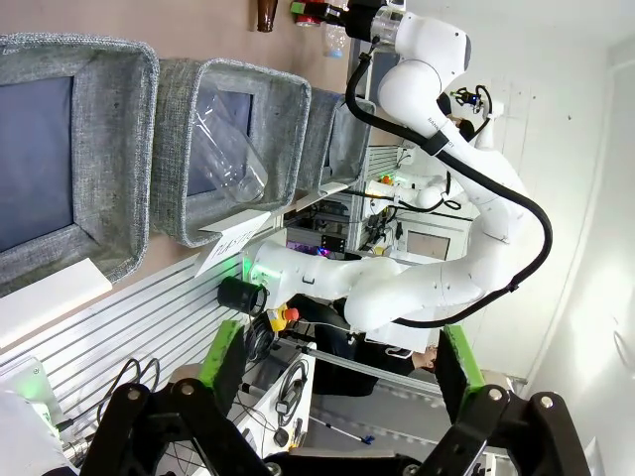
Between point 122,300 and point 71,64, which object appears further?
point 122,300

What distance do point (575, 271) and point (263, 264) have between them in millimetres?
2888

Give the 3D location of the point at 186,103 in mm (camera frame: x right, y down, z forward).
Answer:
(-135, -143, 334)

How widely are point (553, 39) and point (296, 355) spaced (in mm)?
3120

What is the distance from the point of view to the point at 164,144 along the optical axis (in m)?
0.359

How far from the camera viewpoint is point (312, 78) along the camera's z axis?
0.775m

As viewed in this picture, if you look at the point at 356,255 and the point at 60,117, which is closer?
the point at 60,117

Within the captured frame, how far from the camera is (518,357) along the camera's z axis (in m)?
3.030

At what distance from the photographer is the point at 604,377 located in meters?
1.865

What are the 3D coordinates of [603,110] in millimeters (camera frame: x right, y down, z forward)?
(2380, -1105, 2160)

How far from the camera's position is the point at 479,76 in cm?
265.1

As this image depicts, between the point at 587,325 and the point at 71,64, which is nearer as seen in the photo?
the point at 71,64

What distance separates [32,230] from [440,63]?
623 millimetres

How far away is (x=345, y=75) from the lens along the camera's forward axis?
94.7 centimetres

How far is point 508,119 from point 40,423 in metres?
3.309

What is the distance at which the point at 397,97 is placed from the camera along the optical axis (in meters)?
0.532

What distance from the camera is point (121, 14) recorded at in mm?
308

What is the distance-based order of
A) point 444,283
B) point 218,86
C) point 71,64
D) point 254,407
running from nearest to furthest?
point 71,64 < point 218,86 < point 444,283 < point 254,407

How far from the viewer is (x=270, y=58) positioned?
0.607 metres

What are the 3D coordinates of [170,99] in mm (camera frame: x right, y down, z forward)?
(-157, -154, 342)

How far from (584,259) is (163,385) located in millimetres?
3147

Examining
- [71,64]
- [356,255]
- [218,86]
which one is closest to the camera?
[71,64]

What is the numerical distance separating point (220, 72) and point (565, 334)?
3.294m
